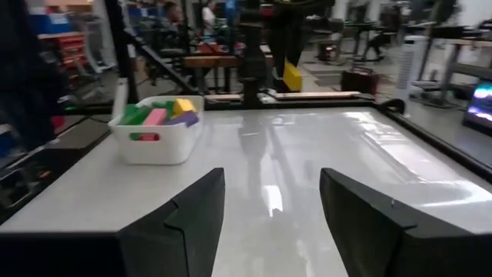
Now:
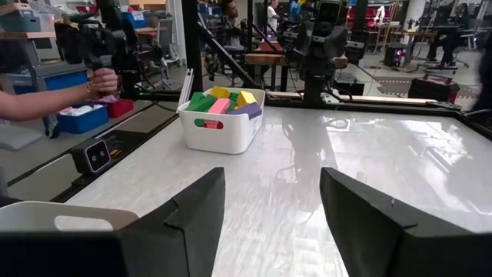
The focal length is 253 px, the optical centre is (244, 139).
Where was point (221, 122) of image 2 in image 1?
[157, 134]
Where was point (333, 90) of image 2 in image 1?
[269, 90]
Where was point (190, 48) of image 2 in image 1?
[120, 57]
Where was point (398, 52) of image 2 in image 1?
[328, 48]
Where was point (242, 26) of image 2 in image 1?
[179, 28]
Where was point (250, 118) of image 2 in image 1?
[188, 126]
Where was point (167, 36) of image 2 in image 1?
[97, 41]
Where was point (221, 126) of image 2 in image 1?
[157, 138]
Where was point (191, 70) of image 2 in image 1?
[123, 79]
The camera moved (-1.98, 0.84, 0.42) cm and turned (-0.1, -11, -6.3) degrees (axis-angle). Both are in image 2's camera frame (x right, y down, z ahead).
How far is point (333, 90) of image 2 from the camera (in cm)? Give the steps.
Same point in image 1: (269, 90)
Lens distortion: small
With the camera's turn undone = (269, 90) rotated by (0.1, 11, 6.3) degrees = (325, 93)
Parallax in x = 325 - 333 = -8 px, too small to triangulate
Depth: about 77.0 cm
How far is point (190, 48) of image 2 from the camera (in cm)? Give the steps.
Same point in image 1: (120, 57)
Lens distortion: small
With the camera's turn undone = (120, 57) rotated by (0.1, 11, 6.3) degrees = (184, 52)
Parallax in x = 184 - 190 = -6 px, too small to triangulate
Depth: about 73.3 cm
